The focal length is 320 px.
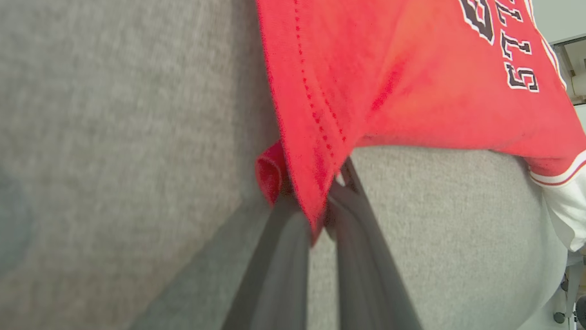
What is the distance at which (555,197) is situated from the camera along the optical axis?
1.021 feet

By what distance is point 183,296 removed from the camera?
77 mm

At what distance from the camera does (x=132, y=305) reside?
7.0 centimetres

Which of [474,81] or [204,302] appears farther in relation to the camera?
[474,81]

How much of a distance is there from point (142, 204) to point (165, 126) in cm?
1.7

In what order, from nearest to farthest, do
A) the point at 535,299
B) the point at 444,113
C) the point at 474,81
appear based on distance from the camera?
the point at 444,113 < the point at 474,81 < the point at 535,299

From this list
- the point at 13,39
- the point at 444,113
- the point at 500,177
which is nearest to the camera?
the point at 13,39

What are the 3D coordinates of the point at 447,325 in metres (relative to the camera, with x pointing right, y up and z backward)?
(0.086, -0.089, -0.178)

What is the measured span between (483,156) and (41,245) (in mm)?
243

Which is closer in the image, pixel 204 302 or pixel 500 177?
pixel 204 302

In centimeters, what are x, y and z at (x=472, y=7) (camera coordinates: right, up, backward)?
(11.1, 9.7, -17.6)

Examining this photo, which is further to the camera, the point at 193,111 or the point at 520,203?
the point at 520,203

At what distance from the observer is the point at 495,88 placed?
183mm

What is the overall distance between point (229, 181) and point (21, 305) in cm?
4.4

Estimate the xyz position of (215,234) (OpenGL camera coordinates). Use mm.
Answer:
(-19, -17, -80)

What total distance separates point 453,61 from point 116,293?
0.165 meters

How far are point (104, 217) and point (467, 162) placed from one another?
20.4cm

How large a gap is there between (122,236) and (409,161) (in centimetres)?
13.0

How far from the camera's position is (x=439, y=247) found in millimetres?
169

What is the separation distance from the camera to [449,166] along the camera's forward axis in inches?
7.21

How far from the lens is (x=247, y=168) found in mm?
84

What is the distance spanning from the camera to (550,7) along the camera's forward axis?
836mm

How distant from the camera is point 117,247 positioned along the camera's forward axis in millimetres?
66
